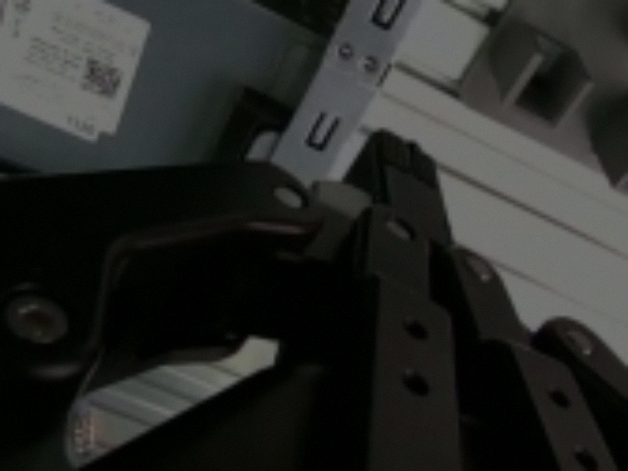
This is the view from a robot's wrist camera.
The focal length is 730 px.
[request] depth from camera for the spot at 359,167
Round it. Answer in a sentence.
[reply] The photo places the spot at 359,167 at a depth of 16 centimeters.
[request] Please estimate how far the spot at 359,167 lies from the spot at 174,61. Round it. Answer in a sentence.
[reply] A string stretched from the spot at 359,167 to the spot at 174,61 would measure 7 centimeters.
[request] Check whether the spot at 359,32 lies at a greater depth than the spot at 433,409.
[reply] yes
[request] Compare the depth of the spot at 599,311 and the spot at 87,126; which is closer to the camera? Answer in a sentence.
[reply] Of the spot at 87,126 and the spot at 599,311, the one nearer the lens is the spot at 87,126.
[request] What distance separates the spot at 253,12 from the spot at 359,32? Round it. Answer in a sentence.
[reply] The spot at 359,32 lies at a distance from the spot at 253,12 of about 3 centimeters.
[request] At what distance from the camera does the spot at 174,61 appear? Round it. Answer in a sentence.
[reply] The spot at 174,61 is at a depth of 20 centimeters.
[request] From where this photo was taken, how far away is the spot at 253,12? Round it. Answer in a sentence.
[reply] The distance between the lens and the spot at 253,12 is 19 centimeters.
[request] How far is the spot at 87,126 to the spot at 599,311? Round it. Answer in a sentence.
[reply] The spot at 599,311 lies at a distance from the spot at 87,126 of about 33 centimeters.
